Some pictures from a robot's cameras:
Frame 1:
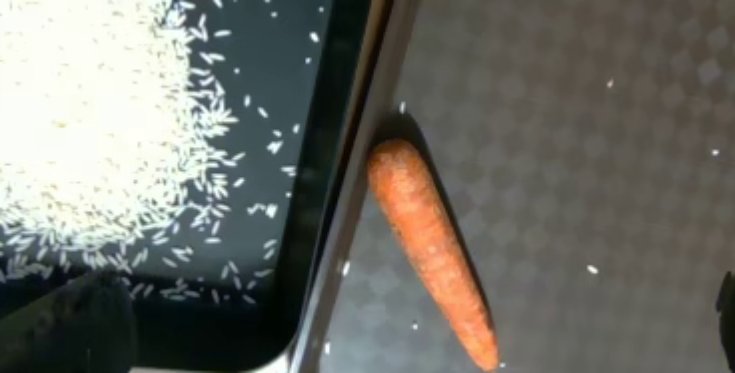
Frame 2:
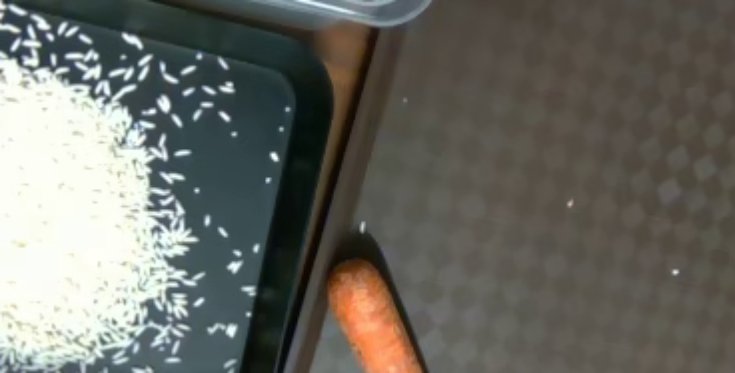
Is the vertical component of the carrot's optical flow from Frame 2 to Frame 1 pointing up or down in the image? up
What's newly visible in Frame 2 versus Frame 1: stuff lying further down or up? up
